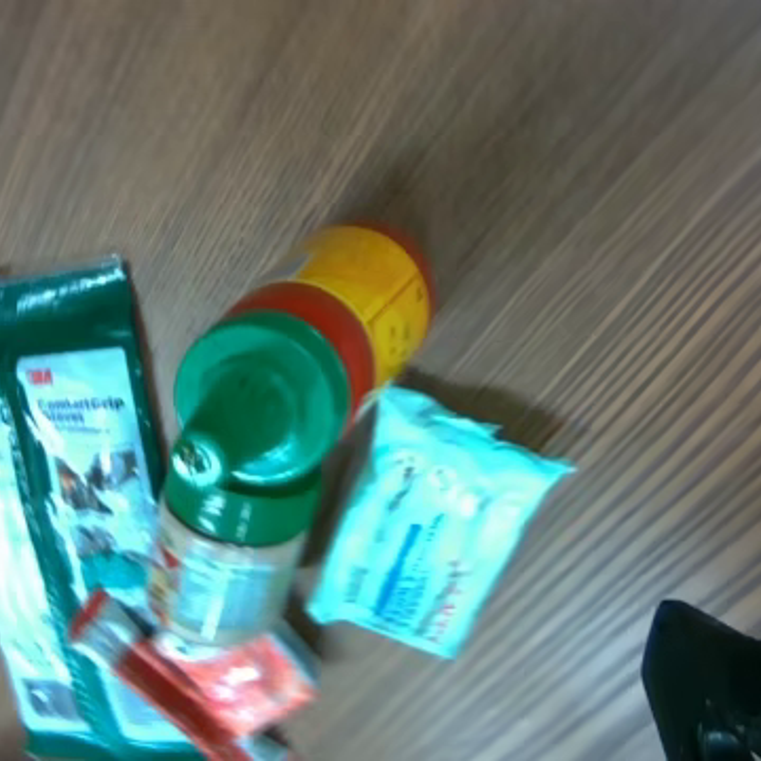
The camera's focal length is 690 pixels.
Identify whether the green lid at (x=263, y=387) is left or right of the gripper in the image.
To line up with the green lid at (x=263, y=387), the gripper must shift left.
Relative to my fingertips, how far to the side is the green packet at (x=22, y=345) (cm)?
Relative to the jaws, the side-to-side position of the green packet at (x=22, y=345) is 14.8cm left.
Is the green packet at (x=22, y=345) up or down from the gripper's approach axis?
In the end effector's frame, pointing straight at the green packet at (x=22, y=345) requires the gripper to move down.
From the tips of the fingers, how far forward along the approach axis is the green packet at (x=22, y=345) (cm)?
Depth-wise, along the approach, the green packet at (x=22, y=345) lies in front of the fingers by 24.5cm.
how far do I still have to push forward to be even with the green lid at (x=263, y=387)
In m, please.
Ignoring sideways offset, the green lid at (x=263, y=387) is ahead of the fingertips along the approach axis by 0.088m.
